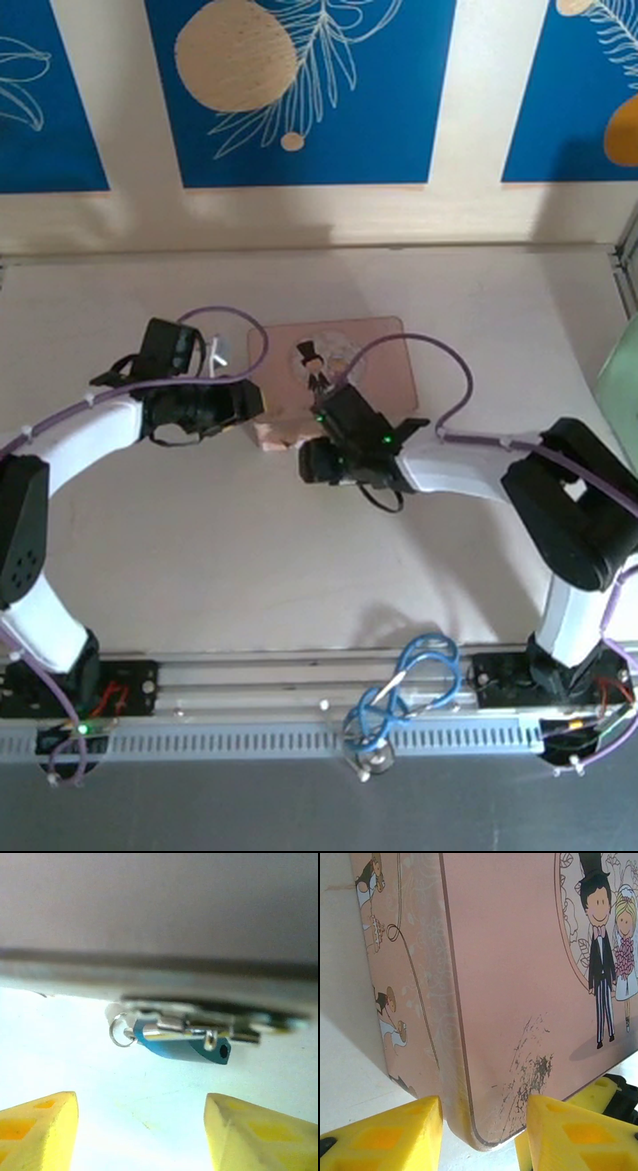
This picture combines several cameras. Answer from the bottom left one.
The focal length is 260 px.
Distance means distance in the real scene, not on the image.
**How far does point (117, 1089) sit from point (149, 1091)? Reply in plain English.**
From point (149, 1091) to point (117, 1089) it is 1.5 cm.

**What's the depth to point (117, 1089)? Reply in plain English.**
Seen from the camera, point (117, 1089) lies at a depth of 11.5 cm.

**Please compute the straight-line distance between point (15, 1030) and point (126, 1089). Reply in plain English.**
Going straight from point (15, 1030) to point (126, 1089) covers 6.6 cm.

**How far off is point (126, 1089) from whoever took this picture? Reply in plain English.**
Relative to the camera, point (126, 1089) sits at a depth of 11.4 cm.

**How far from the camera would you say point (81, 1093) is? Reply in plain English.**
From the viewpoint of this photo, point (81, 1093) is 11.9 cm away.

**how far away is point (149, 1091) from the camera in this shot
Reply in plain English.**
The camera depth at point (149, 1091) is 11.2 cm.

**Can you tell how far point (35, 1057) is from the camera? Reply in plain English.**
Point (35, 1057) appears at a camera distance of 12.5 cm.

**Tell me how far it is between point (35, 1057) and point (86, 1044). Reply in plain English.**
The actual distance between point (35, 1057) and point (86, 1044) is close to 2.9 cm.

